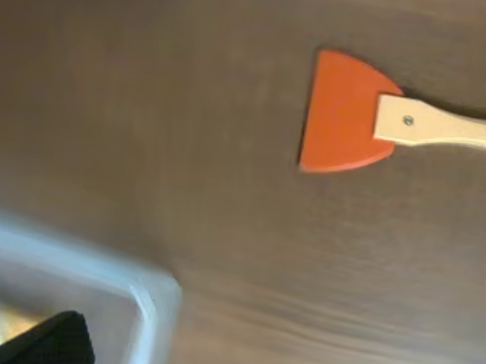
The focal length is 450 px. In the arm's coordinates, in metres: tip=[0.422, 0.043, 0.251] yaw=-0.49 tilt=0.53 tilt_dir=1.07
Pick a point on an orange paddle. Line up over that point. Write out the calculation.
Orange paddle: pixel (363, 120)
Going straight down, the gripper lands at: (300, 249)
Offset right in the picture ≈ 0.048 m
Offset up in the picture ≈ 0.101 m
Picture right, in the arm's axes = (cos(yaw), sin(yaw)) = (cos(-0.49), sin(-0.49)) = (0.882, -0.471)
Picture up, in the arm's axes = (-sin(yaw), cos(yaw)) = (0.471, 0.882)
Move = offset right × picture right + offset up × picture up = 0.048 × (0.882, -0.471) + 0.101 × (0.471, 0.882) = (0.090, 0.066) m
Goal = tip + move = (0.422, 0.043) + (0.090, 0.066) = (0.512, 0.109) m
Length of the move = √(0.090² + 0.066²) = 0.112 m
Lined up before moving (within 0.02 m)? 0.112 ≥ 0.02, so no
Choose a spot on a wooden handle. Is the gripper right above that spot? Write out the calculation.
Wooden handle: pixel (414, 124)
Going straight down, the gripper lands at: (300, 249)
Offset right in the picture ≈ 0.086 m
Offset up in the picture ≈ 0.097 m
Picture right, in the arm's axes = (cos(yaw), sin(yaw)) = (cos(-0.49), sin(-0.49)) = (0.882, -0.471)
Picture up, in the arm's axes = (-sin(yaw), cos(yaw)) = (0.471, 0.882)
Move = offset right × picture right + offset up × picture up = 0.086 × (0.882, -0.471) + 0.097 × (0.471, 0.882) = (0.122, 0.045) m
Goal = tip + move = (0.422, 0.043) + (0.122, 0.045) = (0.544, 0.088) m
Length of the move = √(0.122² + 0.045²) = 0.130 m
Lined up (within 0.02 m)? 0.130 ≥ 0.02, so no
